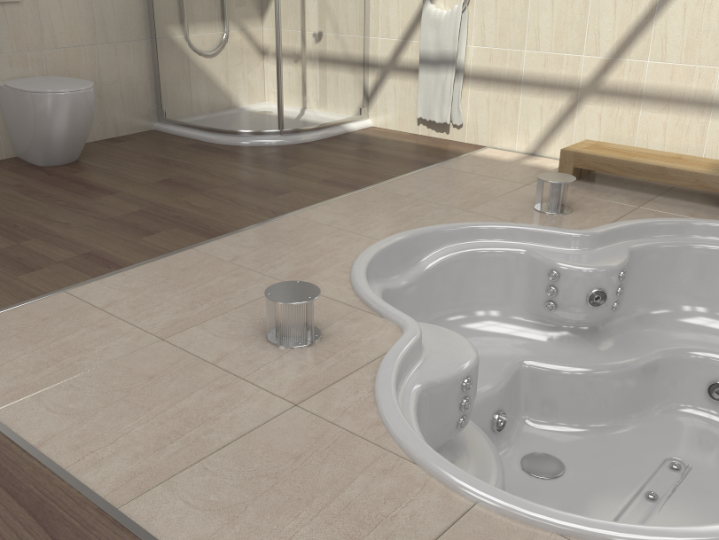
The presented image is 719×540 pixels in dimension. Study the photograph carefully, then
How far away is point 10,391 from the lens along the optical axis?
6.04 feet

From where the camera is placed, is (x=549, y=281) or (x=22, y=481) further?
(x=549, y=281)

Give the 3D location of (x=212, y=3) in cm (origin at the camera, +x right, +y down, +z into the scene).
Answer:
(-75, -135, 400)

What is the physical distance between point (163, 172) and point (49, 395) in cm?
201

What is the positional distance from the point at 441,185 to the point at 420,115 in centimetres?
96

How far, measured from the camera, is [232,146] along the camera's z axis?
4.17 meters

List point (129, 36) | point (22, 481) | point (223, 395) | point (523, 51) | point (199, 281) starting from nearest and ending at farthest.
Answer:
point (22, 481) < point (223, 395) < point (199, 281) < point (523, 51) < point (129, 36)

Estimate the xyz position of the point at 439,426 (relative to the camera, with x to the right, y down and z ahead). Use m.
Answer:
(0.21, 0.41, 2.09)

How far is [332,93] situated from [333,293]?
87.6 inches

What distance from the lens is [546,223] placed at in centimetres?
303

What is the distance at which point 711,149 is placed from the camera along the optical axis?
11.5 ft

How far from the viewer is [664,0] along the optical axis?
344 centimetres

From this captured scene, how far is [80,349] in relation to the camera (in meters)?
2.04

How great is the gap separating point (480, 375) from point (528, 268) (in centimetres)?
46

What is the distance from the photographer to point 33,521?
1.42 m

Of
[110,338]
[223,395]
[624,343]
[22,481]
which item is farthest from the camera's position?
[624,343]

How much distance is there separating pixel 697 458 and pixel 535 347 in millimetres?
653

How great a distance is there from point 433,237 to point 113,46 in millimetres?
2328

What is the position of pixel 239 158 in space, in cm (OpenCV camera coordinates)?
(-60, -56, 394)

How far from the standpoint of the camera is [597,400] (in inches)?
112

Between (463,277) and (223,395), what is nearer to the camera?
(223,395)

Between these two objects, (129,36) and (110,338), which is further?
(129,36)

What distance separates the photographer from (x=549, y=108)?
3916 millimetres
